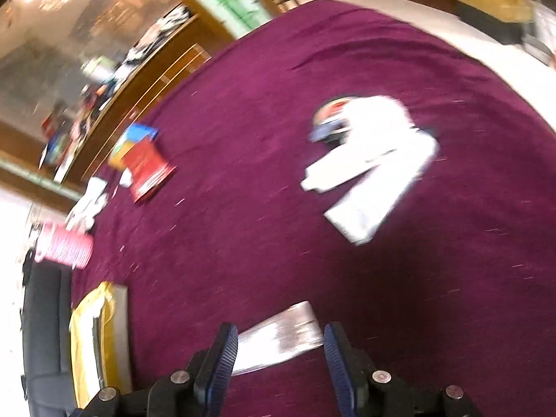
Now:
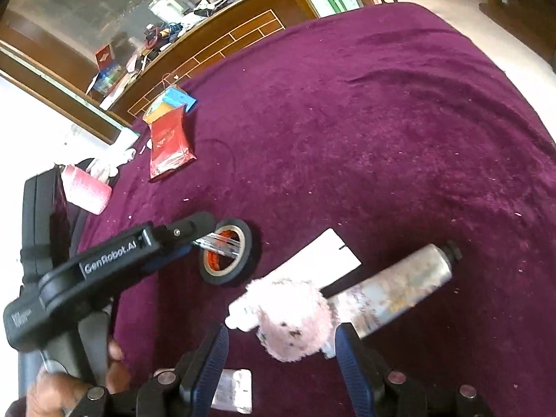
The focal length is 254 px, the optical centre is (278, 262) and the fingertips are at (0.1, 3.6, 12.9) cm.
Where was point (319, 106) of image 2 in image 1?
[278, 90]
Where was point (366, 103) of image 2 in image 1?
[315, 76]
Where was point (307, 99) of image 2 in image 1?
[265, 90]
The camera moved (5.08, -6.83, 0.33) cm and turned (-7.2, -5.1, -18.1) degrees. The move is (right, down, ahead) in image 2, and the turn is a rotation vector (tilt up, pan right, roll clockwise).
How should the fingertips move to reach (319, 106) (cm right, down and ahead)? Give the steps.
Match in image 1: (278, 90)
Lens distortion: too large to triangulate
Depth: about 23.5 cm
Right of the camera: about 4.5 cm
Down from the camera: about -17.0 cm
From the fingertips = (right, down, depth) - fingertips = (4.5, -17.0, 23.5) - (0.1, 3.6, 12.9) = (4.4, -20.6, 10.6) cm
Between the fingers? no
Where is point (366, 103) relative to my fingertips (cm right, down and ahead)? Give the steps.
Match in image 1: (315, 76)
Lens distortion: too large to triangulate
Depth: about 20.5 cm
Right of the camera: about 8.8 cm
Down from the camera: about -15.9 cm
From the fingertips = (right, down, depth) - fingertips = (8.8, -15.9, 20.5) - (0.1, 3.6, 12.9) = (8.7, -19.5, 7.6) cm
Between the fingers? no
